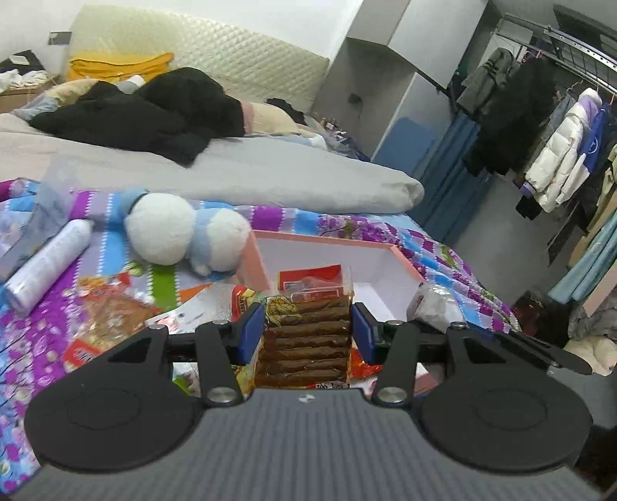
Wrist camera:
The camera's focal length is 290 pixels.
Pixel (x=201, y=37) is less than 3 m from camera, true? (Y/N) Y.
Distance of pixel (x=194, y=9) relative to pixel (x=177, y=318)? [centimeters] 190 cm.
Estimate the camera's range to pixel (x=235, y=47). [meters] 1.52 m.
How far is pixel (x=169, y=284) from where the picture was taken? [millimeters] 452 mm.
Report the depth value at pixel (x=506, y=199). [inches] 80 in.
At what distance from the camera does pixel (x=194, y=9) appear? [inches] 50 in.
